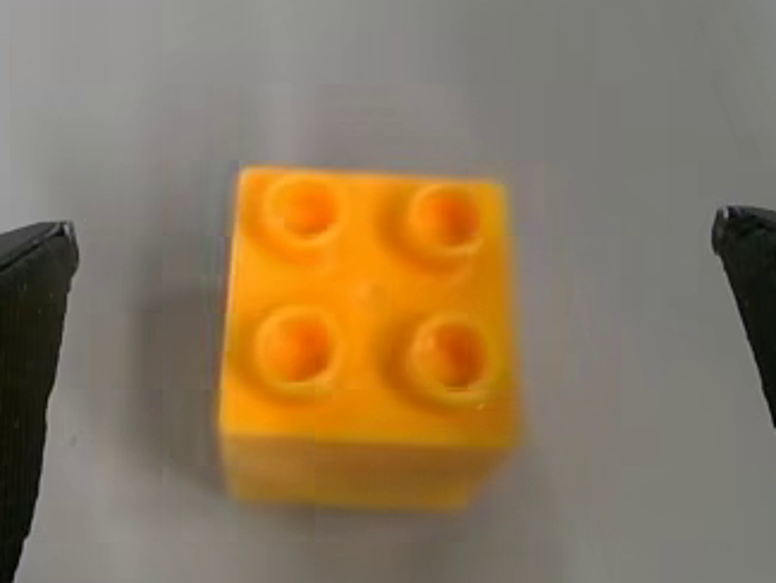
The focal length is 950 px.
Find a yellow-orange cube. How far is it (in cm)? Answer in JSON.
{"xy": [371, 395], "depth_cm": 10.9}
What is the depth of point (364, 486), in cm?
12.2
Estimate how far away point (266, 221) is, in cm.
11.6
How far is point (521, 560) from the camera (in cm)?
12.7
